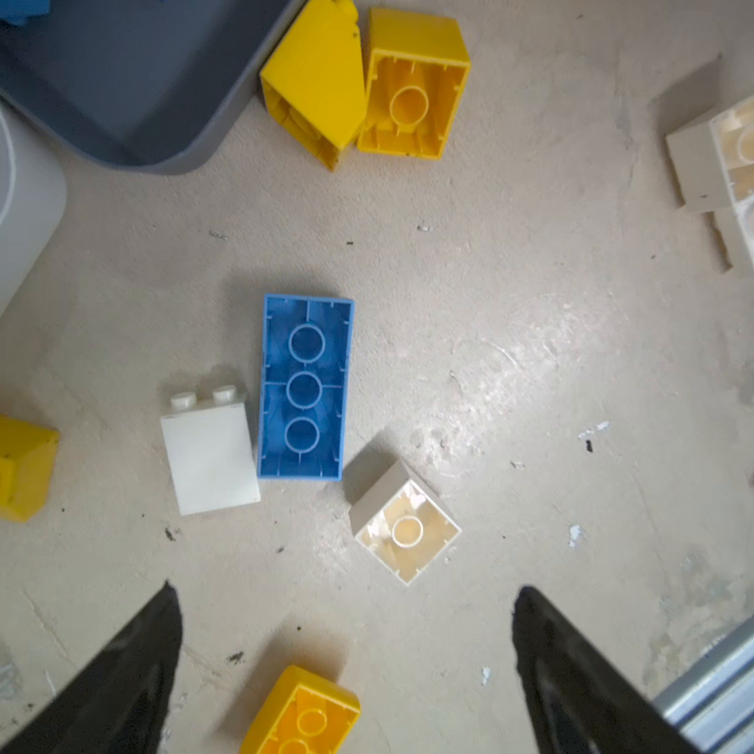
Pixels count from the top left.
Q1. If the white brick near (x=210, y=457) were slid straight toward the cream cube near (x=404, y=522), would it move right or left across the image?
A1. right

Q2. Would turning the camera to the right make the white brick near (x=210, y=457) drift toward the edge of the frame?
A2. yes

